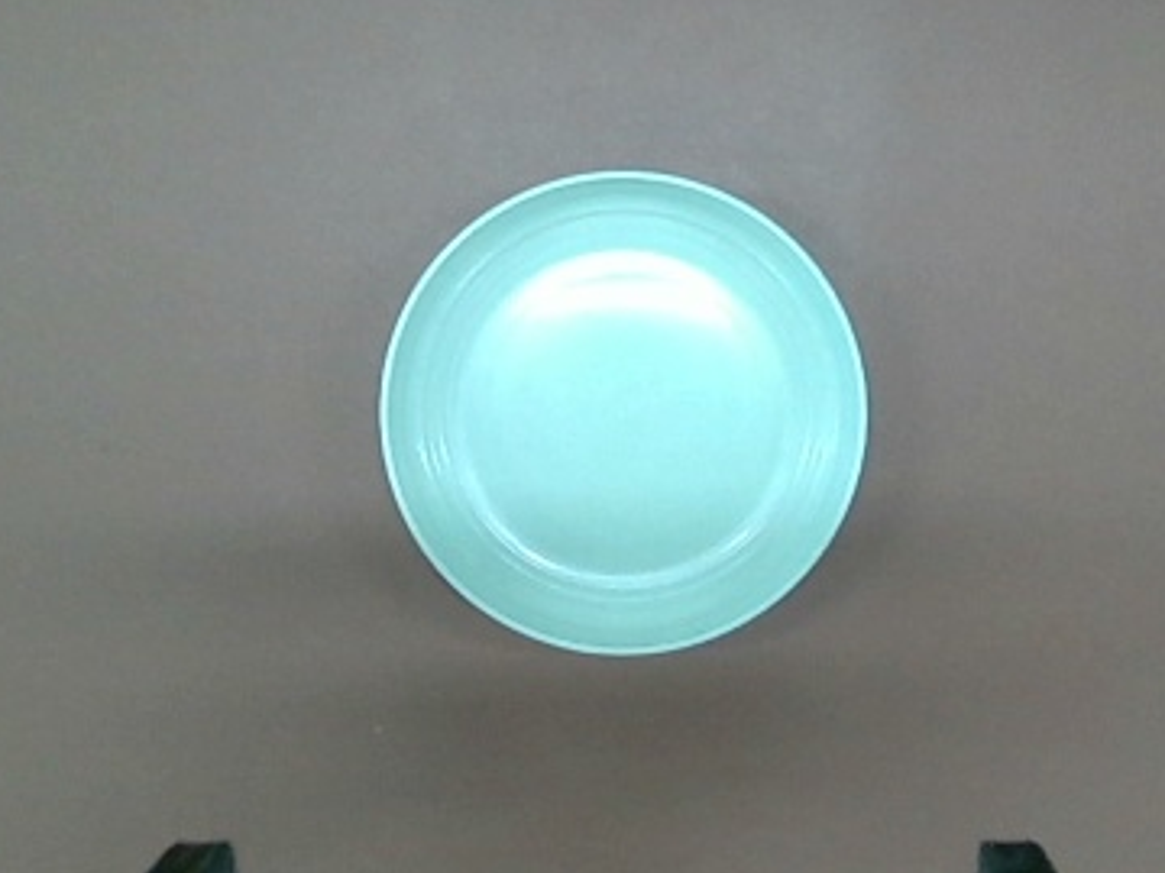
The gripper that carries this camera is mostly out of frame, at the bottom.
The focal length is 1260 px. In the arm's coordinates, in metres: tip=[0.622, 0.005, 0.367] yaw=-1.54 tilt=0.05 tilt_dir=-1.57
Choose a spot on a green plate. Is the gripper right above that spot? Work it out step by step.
Green plate: pixel (626, 415)
Where the gripper would land: (623, 466)
Offset right in the picture ≈ 0.002 m
Offset up in the picture ≈ 0.022 m
Picture right, in the arm's axes = (cos(yaw), sin(yaw)) = (cos(-1.54), sin(-1.54)) = (0.031, -1.000)
Picture up, in the arm's axes = (-sin(yaw), cos(yaw)) = (1.000, 0.031)
Move = offset right × picture right + offset up × picture up = 0.002 × (0.031, -1.000) + 0.022 × (1.000, 0.031) = (0.022, -0.001) m
Target = tip + move = (0.622, 0.005) + (0.022, -0.001) = (0.644, 0.004) m
Distance to move = √(0.022² + (-0.001)²) = 0.022 m
Lined up (within 0.02 m)? 0.022 ≥ 0.02, so no
